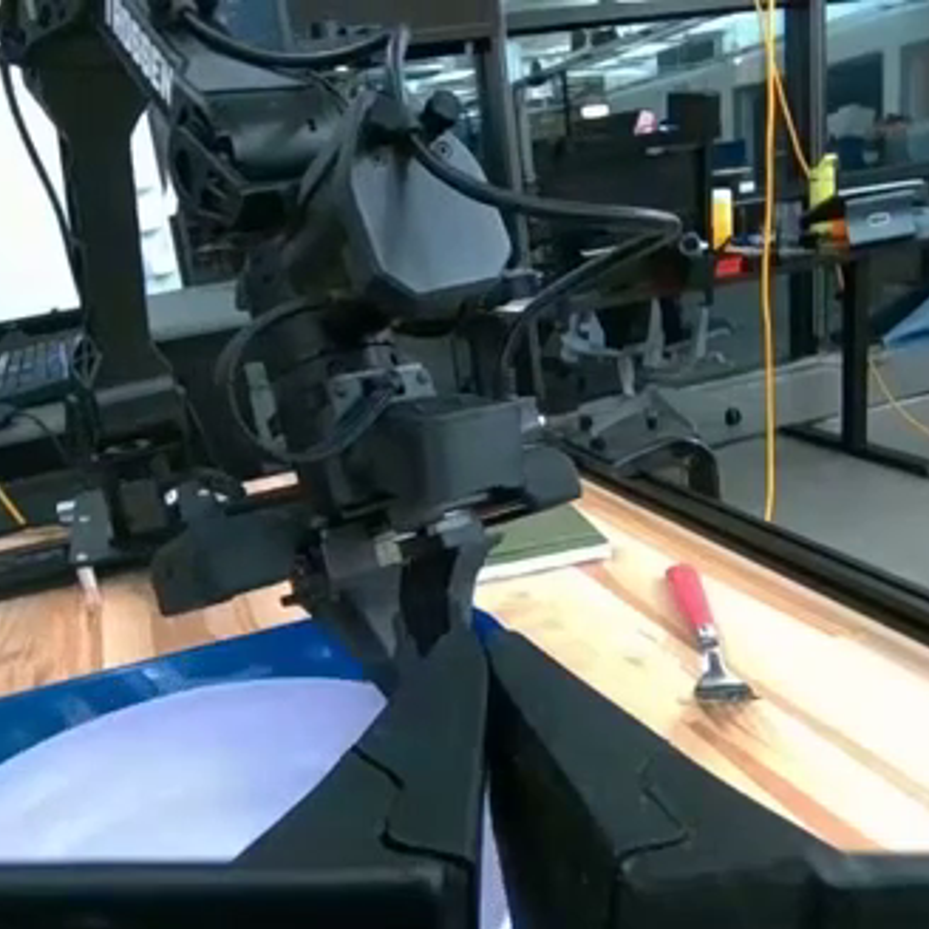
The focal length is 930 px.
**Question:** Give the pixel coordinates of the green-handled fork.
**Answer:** There isn't a green-handled fork in this view.

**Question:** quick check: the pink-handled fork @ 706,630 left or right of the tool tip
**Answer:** right

